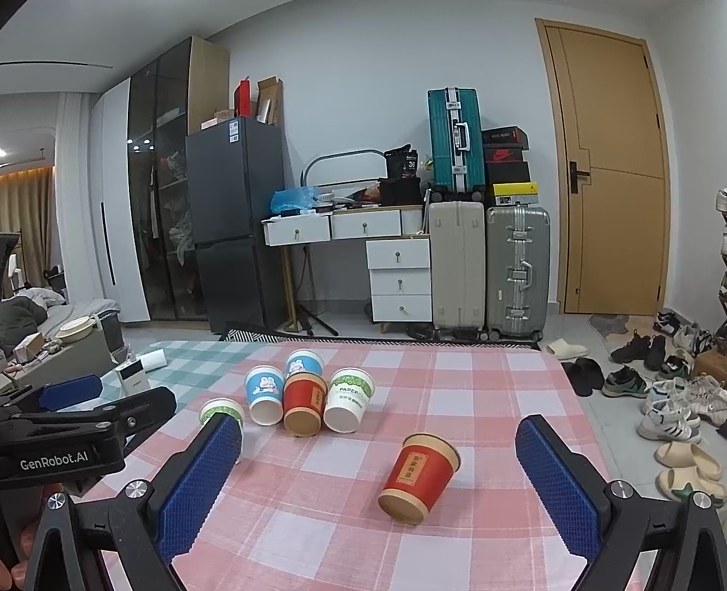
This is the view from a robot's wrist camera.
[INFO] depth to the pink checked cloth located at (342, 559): 25 cm
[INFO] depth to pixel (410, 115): 208 cm
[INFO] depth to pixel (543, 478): 8 cm
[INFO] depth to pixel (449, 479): 32 cm
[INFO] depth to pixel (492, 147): 172 cm
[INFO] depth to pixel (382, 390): 58 cm
